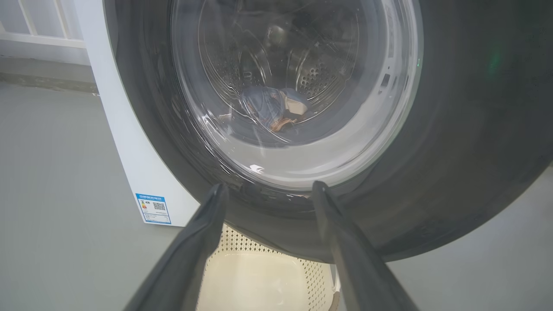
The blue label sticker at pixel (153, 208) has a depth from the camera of 0.487 m.
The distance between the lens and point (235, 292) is 0.455 m.
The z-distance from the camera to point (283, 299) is 0.456 m.
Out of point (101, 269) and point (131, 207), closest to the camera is point (101, 269).
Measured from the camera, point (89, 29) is 0.280 m away.
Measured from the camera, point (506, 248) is 0.662 m away.
